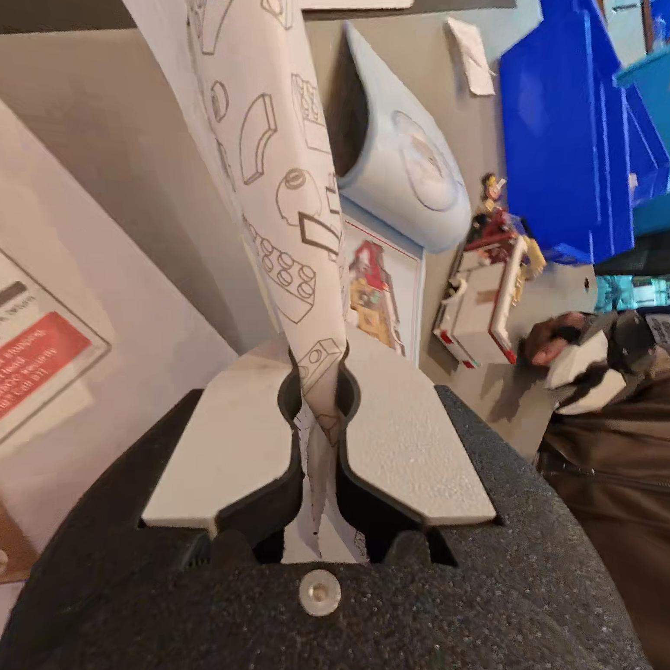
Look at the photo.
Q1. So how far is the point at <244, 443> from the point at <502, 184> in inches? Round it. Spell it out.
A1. Nineteen inches.

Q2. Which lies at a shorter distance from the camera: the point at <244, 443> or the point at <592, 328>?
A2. The point at <244, 443>.

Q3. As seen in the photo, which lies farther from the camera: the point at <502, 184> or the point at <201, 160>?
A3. The point at <502, 184>.

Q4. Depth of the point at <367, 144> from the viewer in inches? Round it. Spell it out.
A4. Ten inches.

